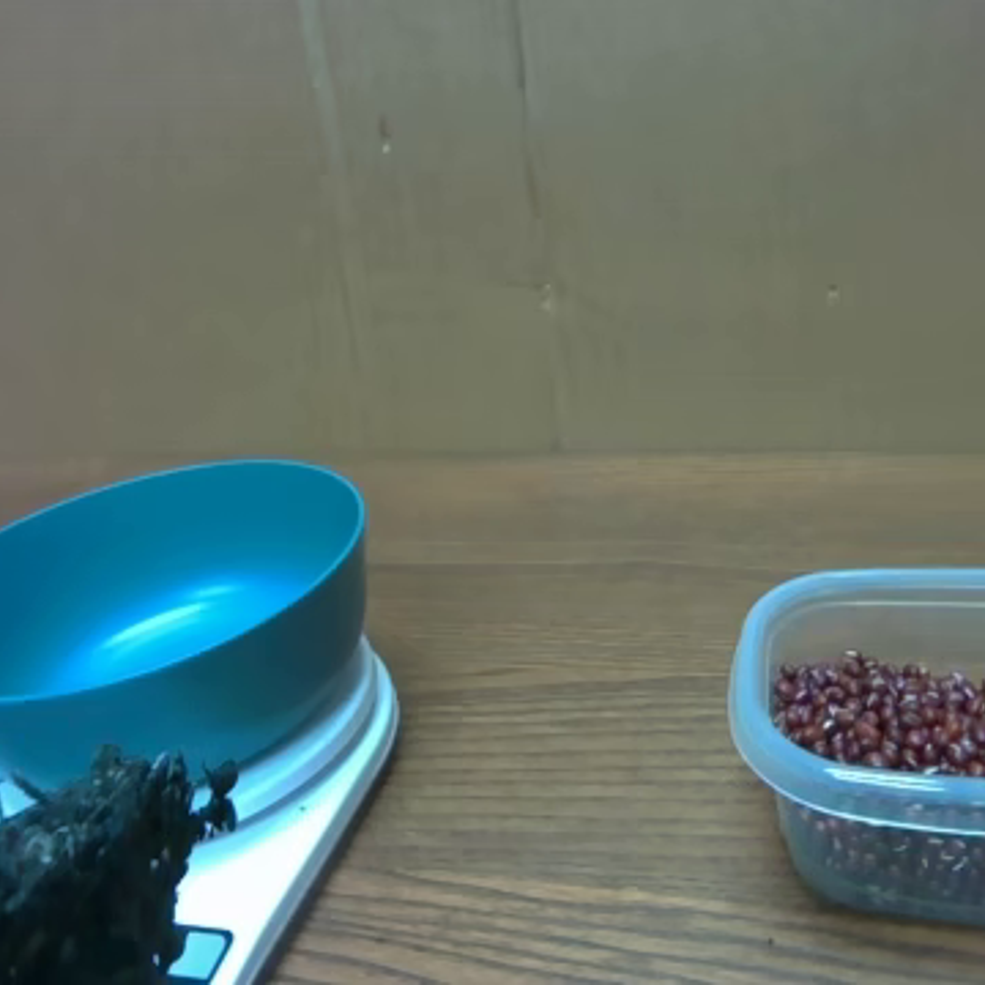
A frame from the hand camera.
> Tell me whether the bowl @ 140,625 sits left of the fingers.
yes
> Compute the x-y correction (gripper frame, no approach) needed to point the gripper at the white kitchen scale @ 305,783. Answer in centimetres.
left 12.1 and down 16.5
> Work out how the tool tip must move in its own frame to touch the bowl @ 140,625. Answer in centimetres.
left 22.1, down 14.9 and forward 26.1
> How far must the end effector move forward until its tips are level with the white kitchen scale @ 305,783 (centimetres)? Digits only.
18.0
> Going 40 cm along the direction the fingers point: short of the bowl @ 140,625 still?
no
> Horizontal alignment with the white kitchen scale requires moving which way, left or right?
left
